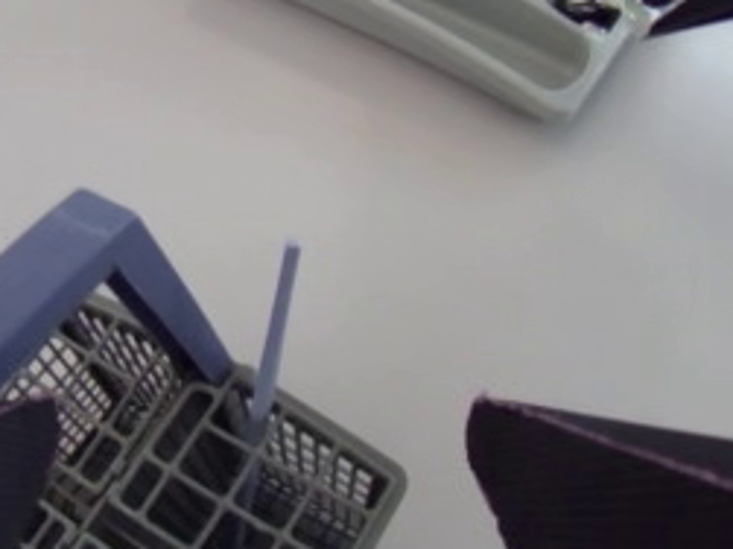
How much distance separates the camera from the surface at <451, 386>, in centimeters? ~32.7cm
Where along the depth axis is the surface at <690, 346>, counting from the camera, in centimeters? ~34.0cm
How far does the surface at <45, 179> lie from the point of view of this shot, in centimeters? ~39.0cm
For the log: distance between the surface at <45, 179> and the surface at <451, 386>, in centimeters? ~28.3cm
